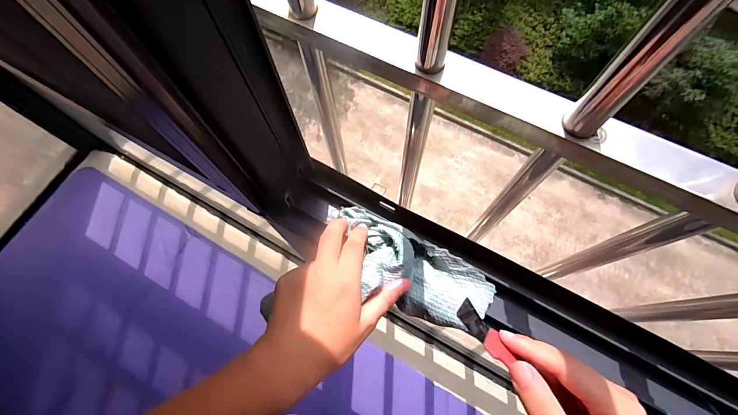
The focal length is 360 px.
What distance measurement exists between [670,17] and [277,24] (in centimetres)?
25.2

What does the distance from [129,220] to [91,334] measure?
317 millimetres

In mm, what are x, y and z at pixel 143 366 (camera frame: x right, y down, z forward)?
(-568, 399, 903)

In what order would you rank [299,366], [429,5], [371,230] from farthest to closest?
[371,230]
[299,366]
[429,5]

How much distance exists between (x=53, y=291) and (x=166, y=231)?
356mm

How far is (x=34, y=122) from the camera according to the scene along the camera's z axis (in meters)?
0.998

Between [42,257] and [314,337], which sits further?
[42,257]

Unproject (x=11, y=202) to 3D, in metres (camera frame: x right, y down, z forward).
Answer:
(-1.041, -0.014, 1.046)

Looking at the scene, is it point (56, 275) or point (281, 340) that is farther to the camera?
point (56, 275)

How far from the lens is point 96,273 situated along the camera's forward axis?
1013 millimetres

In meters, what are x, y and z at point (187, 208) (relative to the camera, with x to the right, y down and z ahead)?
(-0.542, 0.003, 1.072)

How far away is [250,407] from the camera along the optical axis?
0.257 m

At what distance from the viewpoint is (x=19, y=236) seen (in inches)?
40.97

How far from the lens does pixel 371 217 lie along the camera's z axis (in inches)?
14.04

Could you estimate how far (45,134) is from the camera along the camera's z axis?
1.041 metres

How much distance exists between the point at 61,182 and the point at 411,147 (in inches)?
48.47

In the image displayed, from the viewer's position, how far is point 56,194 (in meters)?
1.092

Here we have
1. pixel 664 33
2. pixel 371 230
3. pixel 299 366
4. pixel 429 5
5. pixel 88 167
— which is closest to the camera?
pixel 664 33

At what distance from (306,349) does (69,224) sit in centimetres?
115.7

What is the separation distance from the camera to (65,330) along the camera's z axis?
3.192 feet

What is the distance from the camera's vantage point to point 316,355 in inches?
10.38

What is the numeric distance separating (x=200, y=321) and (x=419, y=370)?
0.583 m
